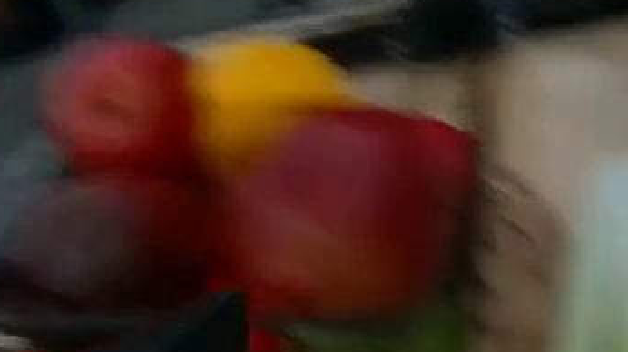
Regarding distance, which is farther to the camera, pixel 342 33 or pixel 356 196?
pixel 342 33

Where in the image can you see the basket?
(456, 322)

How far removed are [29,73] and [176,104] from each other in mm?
4052

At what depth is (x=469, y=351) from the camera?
293 millimetres

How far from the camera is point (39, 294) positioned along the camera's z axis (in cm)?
23.4

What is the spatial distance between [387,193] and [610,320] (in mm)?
138

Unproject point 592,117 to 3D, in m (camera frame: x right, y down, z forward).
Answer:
(0.213, -0.046, 0.427)

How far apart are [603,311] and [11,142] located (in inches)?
129.96

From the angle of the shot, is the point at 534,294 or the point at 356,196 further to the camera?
the point at 534,294

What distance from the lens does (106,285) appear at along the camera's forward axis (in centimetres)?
23.1

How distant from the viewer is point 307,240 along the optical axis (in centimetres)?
18.6

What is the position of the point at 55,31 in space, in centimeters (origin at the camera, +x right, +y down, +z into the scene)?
(-156.7, -88.1, 401.4)

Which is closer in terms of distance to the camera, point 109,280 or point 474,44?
point 109,280

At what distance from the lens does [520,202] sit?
0.36 metres

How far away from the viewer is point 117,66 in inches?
12.37

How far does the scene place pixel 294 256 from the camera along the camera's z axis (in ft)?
0.61

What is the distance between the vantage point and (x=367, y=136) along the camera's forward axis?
0.20 m

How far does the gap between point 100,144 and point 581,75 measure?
0.38 m
